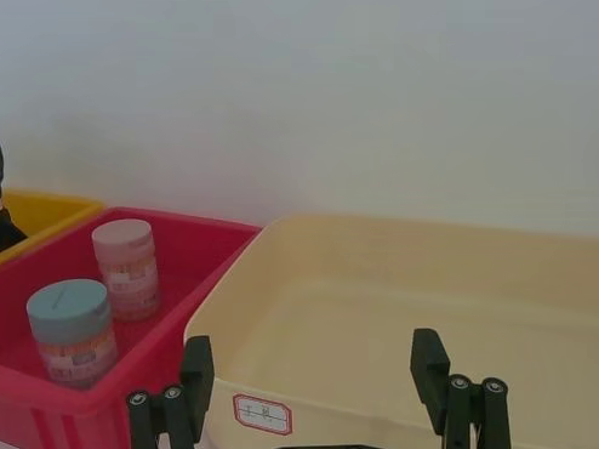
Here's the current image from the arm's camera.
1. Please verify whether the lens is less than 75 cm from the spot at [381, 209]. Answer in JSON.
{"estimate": true}
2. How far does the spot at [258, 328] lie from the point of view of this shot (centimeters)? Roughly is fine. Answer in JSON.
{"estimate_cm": 41}
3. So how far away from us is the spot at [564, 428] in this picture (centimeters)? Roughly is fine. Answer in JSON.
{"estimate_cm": 31}
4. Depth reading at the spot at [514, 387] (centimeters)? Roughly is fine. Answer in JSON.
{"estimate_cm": 34}
